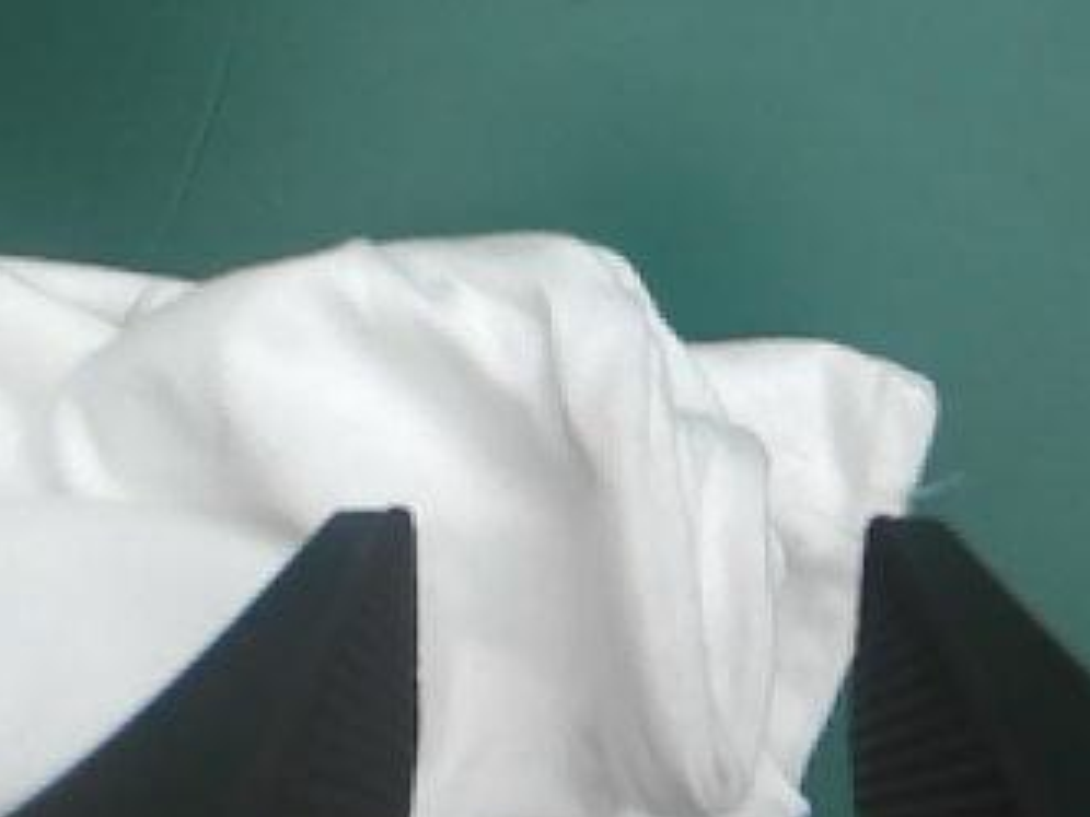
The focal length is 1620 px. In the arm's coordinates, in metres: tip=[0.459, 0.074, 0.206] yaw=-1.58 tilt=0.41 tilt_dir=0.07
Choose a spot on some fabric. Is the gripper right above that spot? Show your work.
Fabric: at (618, 483)
Where the gripper would land: (647, 508)
Offset right in the image ≈ -0.003 m
Offset up in the image ≈ 0.003 m
Image right, in the arm's axes = (cos(yaw), sin(yaw)) = (cos(-1.58), sin(-1.58)) = (-0.009, -1.000)
Image up, in the arm's axes = (-sin(yaw), cos(yaw)) = (1.000, -0.009)
Move = offset right · image right + offset up · image up = -0.003 · (-0.009, -1.000) + 0.003 · (1.000, -0.009) = (0.003, 0.003) m
New position = tip + move = (0.459, 0.074) + (0.003, 0.003) = (0.462, 0.077) m
Distance to move = √(0.003² + 0.003²) = 0.004 m
Lined up (within 0.02 m)? 0.004 < 0.02, so yes
